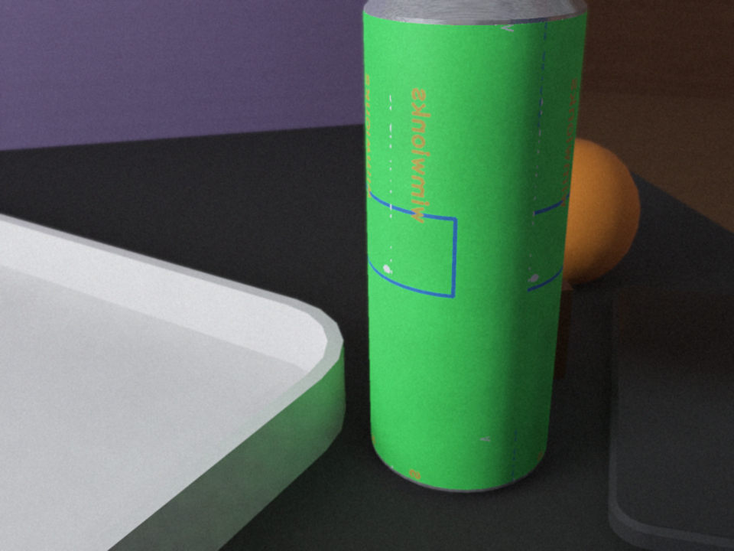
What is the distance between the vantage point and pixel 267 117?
1.911 feet

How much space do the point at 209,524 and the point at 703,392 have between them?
0.521 ft

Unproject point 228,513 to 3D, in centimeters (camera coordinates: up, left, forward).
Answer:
(-6.2, 3.6, 21.4)

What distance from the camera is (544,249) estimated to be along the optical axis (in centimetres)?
20.2

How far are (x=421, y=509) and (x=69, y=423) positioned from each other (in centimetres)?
11.7

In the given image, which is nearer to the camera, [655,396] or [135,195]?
[655,396]

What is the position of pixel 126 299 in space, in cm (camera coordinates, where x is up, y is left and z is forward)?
(-1.0, 9.7, 33.2)

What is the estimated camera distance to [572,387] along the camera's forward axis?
280mm

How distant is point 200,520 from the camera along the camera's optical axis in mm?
205

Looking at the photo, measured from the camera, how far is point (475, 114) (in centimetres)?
18.2

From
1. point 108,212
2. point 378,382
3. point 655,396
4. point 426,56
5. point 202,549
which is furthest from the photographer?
point 108,212

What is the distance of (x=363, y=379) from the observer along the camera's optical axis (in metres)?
0.287

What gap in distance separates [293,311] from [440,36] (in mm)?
129

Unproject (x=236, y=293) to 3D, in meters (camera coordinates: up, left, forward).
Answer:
(-0.006, 0.047, 0.294)

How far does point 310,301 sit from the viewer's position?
1.124 feet

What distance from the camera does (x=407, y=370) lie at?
217 millimetres

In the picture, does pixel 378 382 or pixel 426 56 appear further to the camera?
pixel 378 382

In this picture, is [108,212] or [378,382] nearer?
[378,382]

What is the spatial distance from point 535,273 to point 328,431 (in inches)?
3.40

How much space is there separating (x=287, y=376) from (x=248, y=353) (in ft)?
0.072

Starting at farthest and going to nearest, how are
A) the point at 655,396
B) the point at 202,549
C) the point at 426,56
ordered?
the point at 655,396, the point at 202,549, the point at 426,56

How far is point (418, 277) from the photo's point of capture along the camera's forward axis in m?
0.203

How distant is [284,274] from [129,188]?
0.158 metres
